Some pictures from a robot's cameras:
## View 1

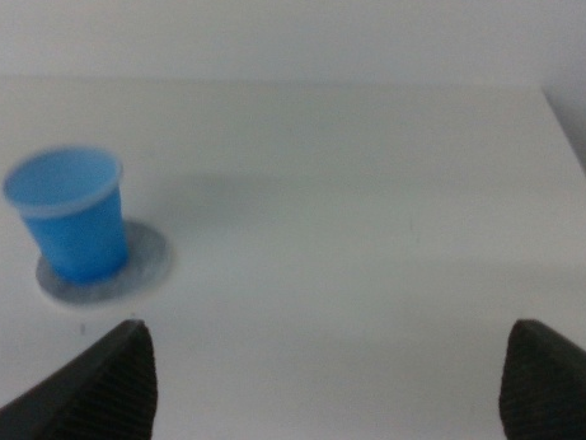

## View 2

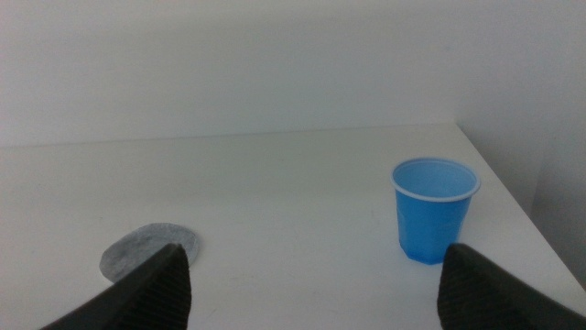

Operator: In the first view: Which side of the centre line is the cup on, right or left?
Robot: Left.
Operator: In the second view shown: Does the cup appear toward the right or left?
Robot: Right.
